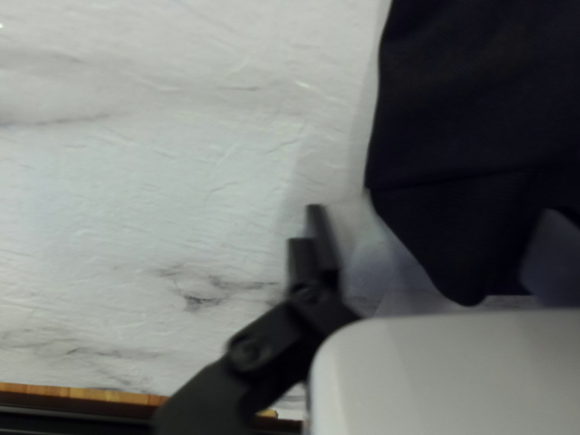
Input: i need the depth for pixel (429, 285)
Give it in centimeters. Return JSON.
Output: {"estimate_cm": 18.8}
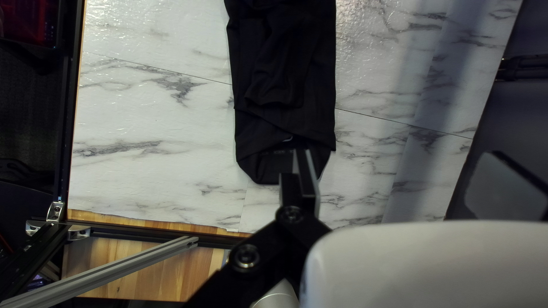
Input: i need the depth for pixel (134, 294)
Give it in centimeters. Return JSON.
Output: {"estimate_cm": 59.4}
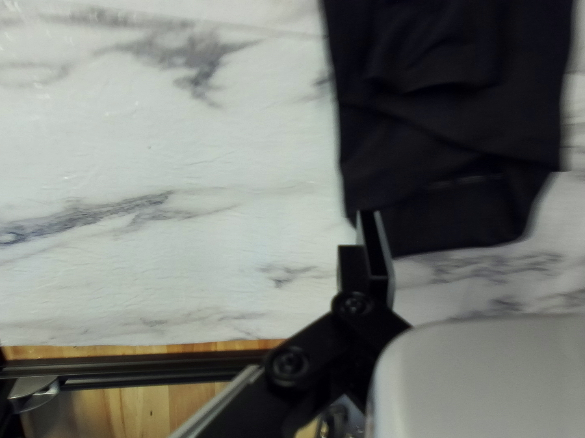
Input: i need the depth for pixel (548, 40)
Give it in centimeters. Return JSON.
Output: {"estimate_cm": 29.9}
